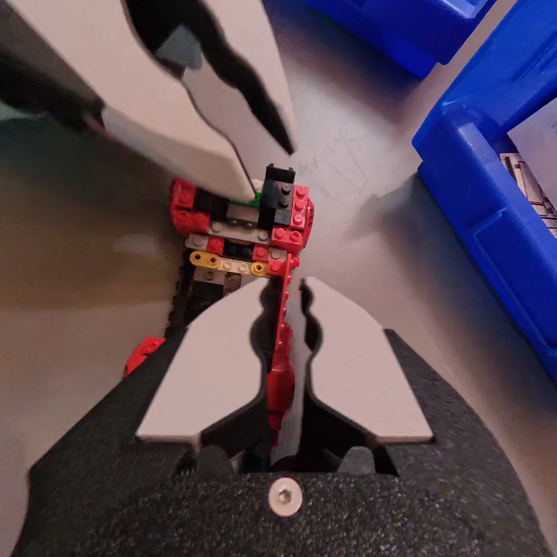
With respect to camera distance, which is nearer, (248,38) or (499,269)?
(248,38)

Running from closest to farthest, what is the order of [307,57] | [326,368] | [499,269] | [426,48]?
[326,368] → [499,269] → [426,48] → [307,57]

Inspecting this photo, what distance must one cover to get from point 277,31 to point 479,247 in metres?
0.20

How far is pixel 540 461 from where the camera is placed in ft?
0.49

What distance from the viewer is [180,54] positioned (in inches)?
5.36

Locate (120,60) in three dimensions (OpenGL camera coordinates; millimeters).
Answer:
(-47, 65, -95)

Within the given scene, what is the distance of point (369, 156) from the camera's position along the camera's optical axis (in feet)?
0.65

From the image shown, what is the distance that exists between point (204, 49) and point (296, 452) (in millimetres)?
182

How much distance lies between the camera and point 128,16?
0.313ft

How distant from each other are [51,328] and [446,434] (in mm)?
171

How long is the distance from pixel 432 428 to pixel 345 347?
1.21 inches

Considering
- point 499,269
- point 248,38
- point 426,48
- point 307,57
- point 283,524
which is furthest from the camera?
point 307,57

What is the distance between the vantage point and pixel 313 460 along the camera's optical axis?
0.453 ft

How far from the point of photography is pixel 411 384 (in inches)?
2.86

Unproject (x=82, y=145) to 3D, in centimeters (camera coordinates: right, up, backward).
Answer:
(-11.1, 7.4, -17.5)

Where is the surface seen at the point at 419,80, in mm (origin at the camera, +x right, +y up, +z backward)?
(109, 150, -226)

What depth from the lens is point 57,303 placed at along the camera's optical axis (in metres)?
0.15

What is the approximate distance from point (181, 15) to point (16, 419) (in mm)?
181

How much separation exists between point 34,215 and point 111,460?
155 millimetres

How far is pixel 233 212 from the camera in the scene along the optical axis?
0.15 m

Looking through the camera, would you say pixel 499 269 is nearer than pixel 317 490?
No

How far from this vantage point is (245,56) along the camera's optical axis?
112mm

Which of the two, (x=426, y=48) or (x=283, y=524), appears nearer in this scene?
(x=283, y=524)
